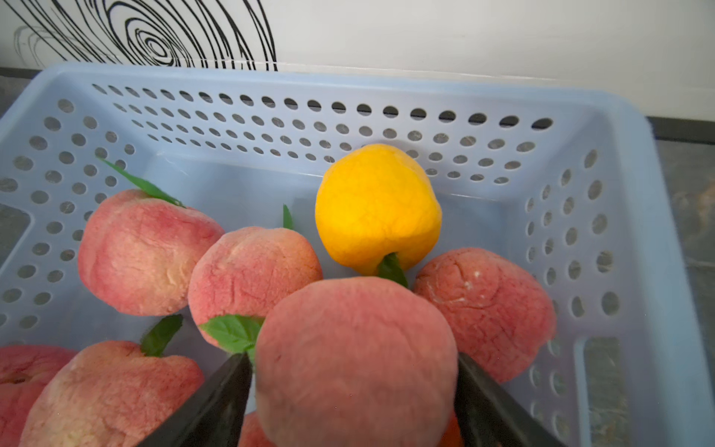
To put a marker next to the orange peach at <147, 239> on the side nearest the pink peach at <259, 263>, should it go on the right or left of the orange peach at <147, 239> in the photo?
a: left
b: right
b

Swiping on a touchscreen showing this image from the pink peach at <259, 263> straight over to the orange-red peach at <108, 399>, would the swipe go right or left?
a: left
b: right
a

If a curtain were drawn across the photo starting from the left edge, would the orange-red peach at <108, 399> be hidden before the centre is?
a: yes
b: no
a

